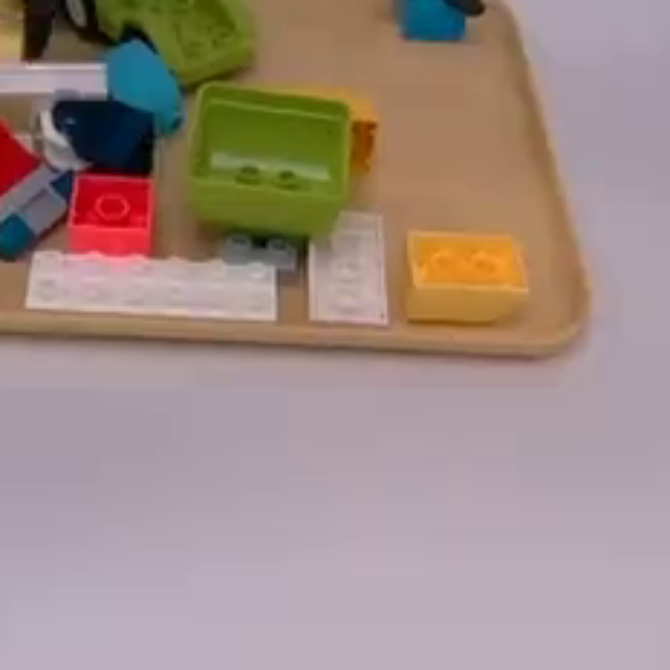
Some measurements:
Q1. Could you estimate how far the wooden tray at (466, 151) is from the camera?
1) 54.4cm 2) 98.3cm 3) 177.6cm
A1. 1)

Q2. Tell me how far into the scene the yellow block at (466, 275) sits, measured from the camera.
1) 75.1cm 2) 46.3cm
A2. 2)

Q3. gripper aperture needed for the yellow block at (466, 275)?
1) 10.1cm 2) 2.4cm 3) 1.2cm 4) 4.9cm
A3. 4)

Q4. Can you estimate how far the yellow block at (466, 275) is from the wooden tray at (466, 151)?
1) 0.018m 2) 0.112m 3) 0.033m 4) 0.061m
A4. 2)

